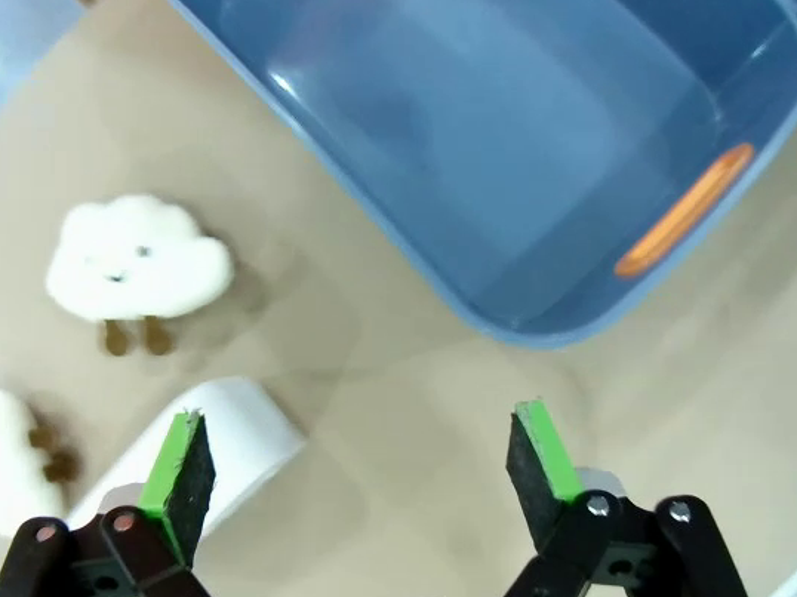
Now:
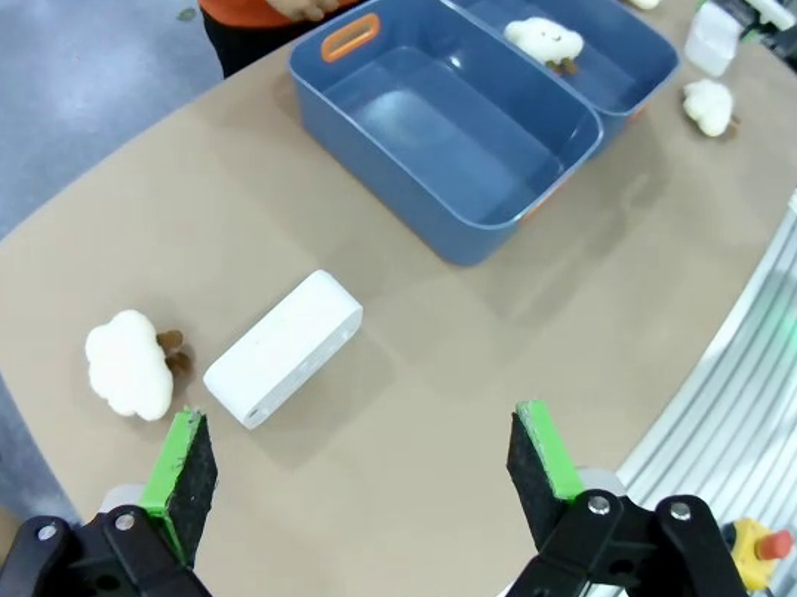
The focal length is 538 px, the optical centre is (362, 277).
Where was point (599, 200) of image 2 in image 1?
[780, 181]
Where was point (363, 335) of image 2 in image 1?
[317, 448]
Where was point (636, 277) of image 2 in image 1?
out of view
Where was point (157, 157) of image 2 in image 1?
[38, 124]
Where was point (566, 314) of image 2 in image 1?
[694, 420]
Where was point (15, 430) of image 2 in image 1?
hidden
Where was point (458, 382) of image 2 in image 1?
[479, 540]
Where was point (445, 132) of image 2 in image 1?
[496, 35]
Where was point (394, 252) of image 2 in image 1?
[385, 293]
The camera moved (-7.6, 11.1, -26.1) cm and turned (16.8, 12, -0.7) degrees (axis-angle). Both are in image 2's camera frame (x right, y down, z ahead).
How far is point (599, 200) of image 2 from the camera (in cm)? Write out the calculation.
Same point in image 1: (780, 181)
Lens distortion: too large to triangulate
Estimated depth ≈ 55.2 cm
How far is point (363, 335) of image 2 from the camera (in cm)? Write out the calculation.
Same point in image 1: (317, 448)
Lens distortion: small
With the camera's turn undone = (317, 448) rotated by (-16.8, -12, 0.7) degrees = (178, 658)
Parallax in y = 658 - 335 = 323 px
Pixels from centre = 658 - 277 = 381 px
Depth = (focal length · move down - pixels from centre · move ahead) / parallax = (538 · 11.1 - 381 · (-26.1)) / 323 = (5971.8 - (-9944.1)) / 323 = 15915.9 / 323 = 49.3 cm
